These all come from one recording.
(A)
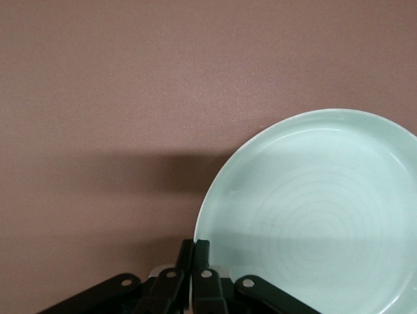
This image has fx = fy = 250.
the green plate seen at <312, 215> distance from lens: 7.0 in.
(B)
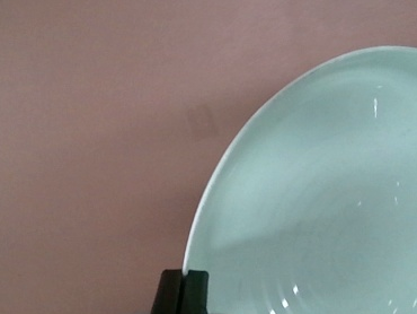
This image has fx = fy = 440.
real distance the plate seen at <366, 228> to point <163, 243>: 10.0 in.
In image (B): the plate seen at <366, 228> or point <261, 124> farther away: The plate seen at <366, 228>.
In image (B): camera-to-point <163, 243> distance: 16.0 in.
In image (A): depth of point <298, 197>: 6.9 in.
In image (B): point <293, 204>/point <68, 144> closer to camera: Point <293, 204>.
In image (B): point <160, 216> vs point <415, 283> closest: Point <415, 283>.
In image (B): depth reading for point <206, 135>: 14.7 in.
